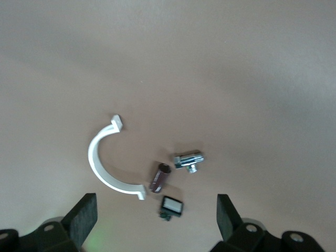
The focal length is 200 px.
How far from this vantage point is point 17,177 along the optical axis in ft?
1.65

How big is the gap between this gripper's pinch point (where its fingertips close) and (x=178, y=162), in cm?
23.8

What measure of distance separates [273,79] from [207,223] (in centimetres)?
35.9

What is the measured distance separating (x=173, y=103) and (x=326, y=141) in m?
0.29

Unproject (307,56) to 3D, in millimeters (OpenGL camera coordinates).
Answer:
(215, 112, -314)

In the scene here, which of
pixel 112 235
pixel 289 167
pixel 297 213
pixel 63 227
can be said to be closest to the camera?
pixel 63 227

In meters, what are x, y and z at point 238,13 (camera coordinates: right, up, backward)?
(0.102, 0.171, -0.301)

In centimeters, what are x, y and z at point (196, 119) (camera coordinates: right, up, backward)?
(5.0, 1.6, -38.1)

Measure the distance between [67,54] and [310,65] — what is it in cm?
40.8

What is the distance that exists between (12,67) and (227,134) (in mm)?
425

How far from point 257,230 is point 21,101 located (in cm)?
47.5

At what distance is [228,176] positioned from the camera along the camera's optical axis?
0.43 metres

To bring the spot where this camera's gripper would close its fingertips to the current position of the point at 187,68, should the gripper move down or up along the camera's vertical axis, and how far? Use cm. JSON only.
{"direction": "up", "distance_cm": 16.2}

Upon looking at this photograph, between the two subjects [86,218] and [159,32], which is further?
[159,32]

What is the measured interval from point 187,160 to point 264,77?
0.664 feet

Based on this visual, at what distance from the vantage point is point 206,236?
1.682 ft

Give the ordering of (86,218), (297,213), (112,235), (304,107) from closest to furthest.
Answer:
(86,218) → (304,107) → (297,213) → (112,235)

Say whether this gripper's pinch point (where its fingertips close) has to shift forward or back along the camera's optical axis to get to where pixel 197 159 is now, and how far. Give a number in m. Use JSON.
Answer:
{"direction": "forward", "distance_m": 0.234}

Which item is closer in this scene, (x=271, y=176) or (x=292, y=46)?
(x=292, y=46)

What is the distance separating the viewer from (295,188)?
16.54 inches

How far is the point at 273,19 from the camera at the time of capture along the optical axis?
0.979 ft

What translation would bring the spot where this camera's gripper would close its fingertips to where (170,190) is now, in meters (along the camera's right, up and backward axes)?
(0.013, -0.080, -0.299)

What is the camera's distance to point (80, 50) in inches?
13.88

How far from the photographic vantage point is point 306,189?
41.7 cm

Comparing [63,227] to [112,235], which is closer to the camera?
[63,227]

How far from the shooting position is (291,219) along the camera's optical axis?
0.46 m

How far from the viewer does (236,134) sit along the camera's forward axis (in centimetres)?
38.4
